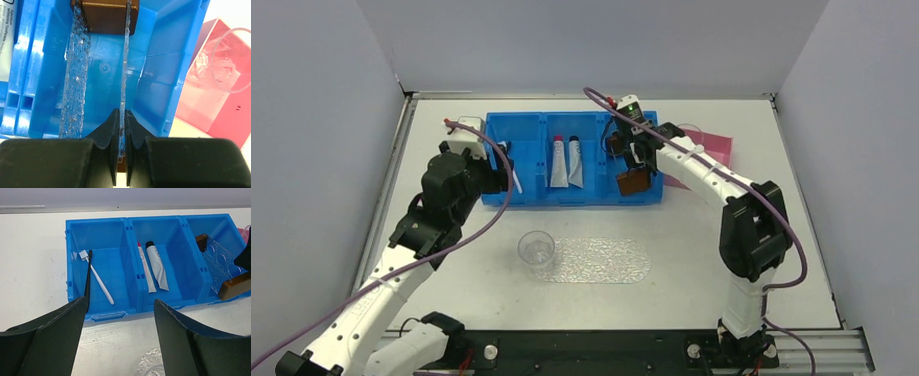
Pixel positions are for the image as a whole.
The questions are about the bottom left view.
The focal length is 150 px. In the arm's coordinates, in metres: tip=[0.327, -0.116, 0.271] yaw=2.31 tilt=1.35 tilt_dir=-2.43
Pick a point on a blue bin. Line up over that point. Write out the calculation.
Blue bin: pixel (135, 280)
Spot straight below the gripper: (110, 336)
Error right in the picture: about 0.043 m
Error up in the picture: about 0.103 m
Picture right, in the arm's axes = (cos(yaw), sin(yaw)) = (cos(2.31), sin(2.31)) = (-0.674, 0.739)
Picture up, in the arm's axes = (-sin(yaw), cos(yaw)) = (-0.739, -0.674)
Move = error right * picture right + error up * picture up = 0.043 * (-0.674, 0.739) + 0.103 * (-0.739, -0.674) = (-0.105, -0.038) m
Goal = tip + move = (0.327, -0.116) + (-0.105, -0.038) = (0.222, -0.154) m
Distance to move = sqrt((-0.105)^2 + (-0.038)^2) = 0.112 m
Lined up already (within 0.02 m)? 0.112 >= 0.02, so no
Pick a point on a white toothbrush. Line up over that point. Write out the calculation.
White toothbrush: pixel (100, 282)
Spot straight below the gripper: (110, 336)
Error right in the picture: about -0.036 m
Error up in the picture: about 0.136 m
Picture right, in the arm's axes = (cos(yaw), sin(yaw)) = (cos(2.31), sin(2.31)) = (-0.674, 0.739)
Picture up, in the arm's axes = (-sin(yaw), cos(yaw)) = (-0.739, -0.674)
Move = error right * picture right + error up * picture up = -0.036 * (-0.674, 0.739) + 0.136 * (-0.739, -0.674) = (-0.076, -0.118) m
Goal = tip + move = (0.327, -0.116) + (-0.076, -0.118) = (0.251, -0.234) m
Distance to move = sqrt((-0.076)^2 + (-0.118)^2) = 0.140 m
Lined up already (within 0.02 m)? 0.140 >= 0.02, so no
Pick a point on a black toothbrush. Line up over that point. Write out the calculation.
Black toothbrush: pixel (88, 272)
Spot straight below the gripper: (110, 336)
Error right in the picture: about -0.070 m
Error up in the picture: about 0.162 m
Picture right, in the arm's axes = (cos(yaw), sin(yaw)) = (cos(2.31), sin(2.31)) = (-0.674, 0.739)
Picture up, in the arm's axes = (-sin(yaw), cos(yaw)) = (-0.739, -0.674)
Move = error right * picture right + error up * picture up = -0.070 * (-0.674, 0.739) + 0.162 * (-0.739, -0.674) = (-0.073, -0.161) m
Goal = tip + move = (0.327, -0.116) + (-0.073, -0.161) = (0.254, -0.277) m
Distance to move = sqrt((-0.073)^2 + (-0.161)^2) = 0.177 m
Lined up already (within 0.02 m)? 0.177 >= 0.02, so no
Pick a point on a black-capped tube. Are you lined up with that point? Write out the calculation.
Black-capped tube: pixel (157, 264)
Spot straight below the gripper: (110, 336)
Error right in the picture: about 0.119 m
Error up in the picture: about 0.195 m
Picture right, in the arm's axes = (cos(yaw), sin(yaw)) = (cos(2.31), sin(2.31)) = (-0.674, 0.739)
Picture up, in the arm's axes = (-sin(yaw), cos(yaw)) = (-0.739, -0.674)
Move = error right * picture right + error up * picture up = 0.119 * (-0.674, 0.739) + 0.195 * (-0.739, -0.674) = (-0.224, -0.043) m
Goal = tip + move = (0.327, -0.116) + (-0.224, -0.043) = (0.103, -0.159) m
Distance to move = sqrt((-0.224)^2 + (-0.043)^2) = 0.228 m
Lined up (within 0.02 m)? 0.228 >= 0.02, so no
